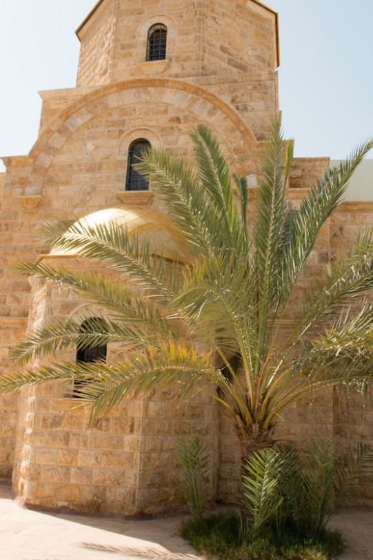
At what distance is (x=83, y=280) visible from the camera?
5228 millimetres

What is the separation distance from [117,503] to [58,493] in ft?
2.30

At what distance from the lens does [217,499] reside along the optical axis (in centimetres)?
687

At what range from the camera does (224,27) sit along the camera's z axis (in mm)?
9565

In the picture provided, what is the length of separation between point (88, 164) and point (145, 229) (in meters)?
2.44

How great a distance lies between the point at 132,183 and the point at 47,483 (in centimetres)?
465

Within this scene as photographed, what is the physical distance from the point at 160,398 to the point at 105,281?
1504 mm

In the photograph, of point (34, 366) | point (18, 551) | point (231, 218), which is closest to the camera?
point (18, 551)

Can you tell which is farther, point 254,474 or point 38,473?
point 38,473

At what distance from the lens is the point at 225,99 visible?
834 cm

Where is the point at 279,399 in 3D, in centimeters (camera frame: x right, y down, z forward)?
(123, 157, 692)

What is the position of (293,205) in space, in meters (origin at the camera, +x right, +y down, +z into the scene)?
(1.57, -1.09, 7.60)

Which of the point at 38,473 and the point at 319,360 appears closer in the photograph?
the point at 319,360

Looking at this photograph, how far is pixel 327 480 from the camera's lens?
5066 mm

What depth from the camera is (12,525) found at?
5283mm

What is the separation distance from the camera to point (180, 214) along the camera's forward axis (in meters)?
5.31

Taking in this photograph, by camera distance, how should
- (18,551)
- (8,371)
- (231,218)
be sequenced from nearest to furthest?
(18,551)
(231,218)
(8,371)

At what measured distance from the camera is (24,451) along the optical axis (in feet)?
20.9

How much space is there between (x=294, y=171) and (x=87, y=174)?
3370mm

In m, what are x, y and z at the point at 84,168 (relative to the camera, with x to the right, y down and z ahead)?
(-1.70, -1.85, 8.57)

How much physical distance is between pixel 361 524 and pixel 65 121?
24.3 ft

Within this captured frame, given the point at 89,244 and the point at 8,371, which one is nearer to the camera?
the point at 89,244

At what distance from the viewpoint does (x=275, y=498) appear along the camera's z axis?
4752 mm
